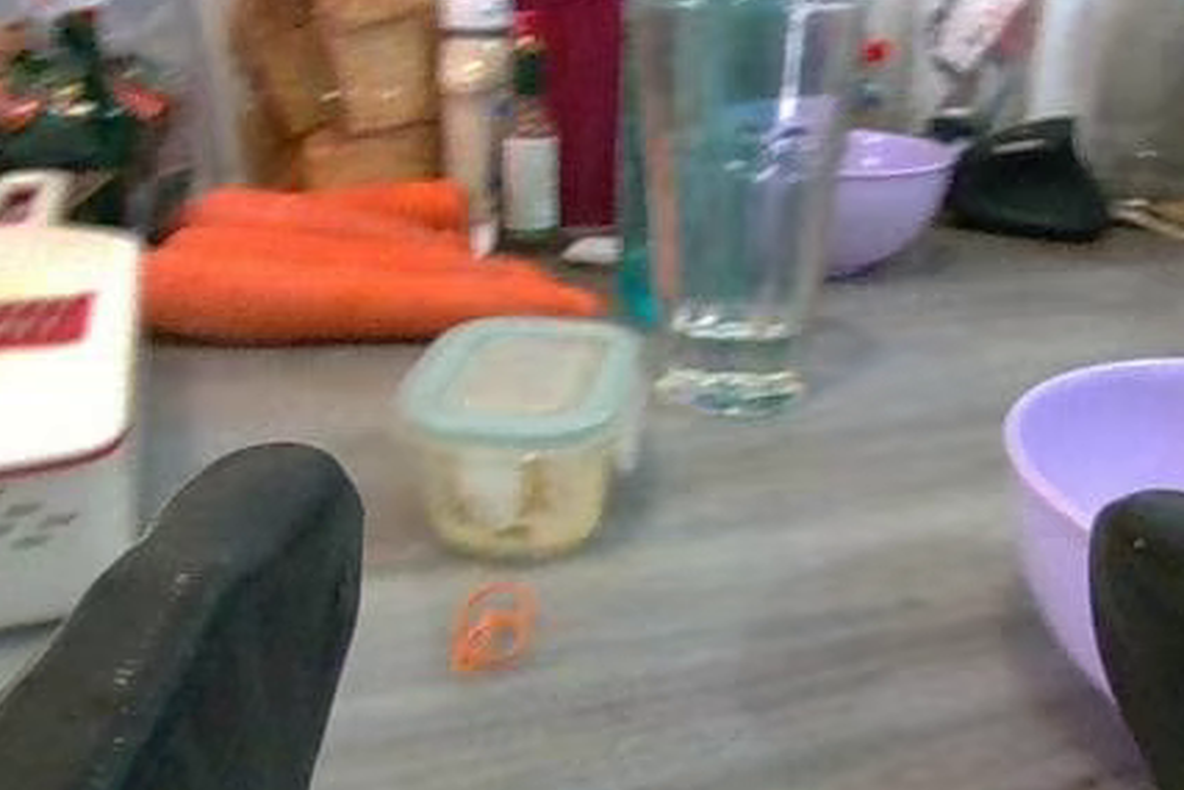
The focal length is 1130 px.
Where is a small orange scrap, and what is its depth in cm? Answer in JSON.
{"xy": [494, 627], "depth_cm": 28.5}
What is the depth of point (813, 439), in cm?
39.7
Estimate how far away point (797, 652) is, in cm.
27.8
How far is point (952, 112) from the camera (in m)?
0.689
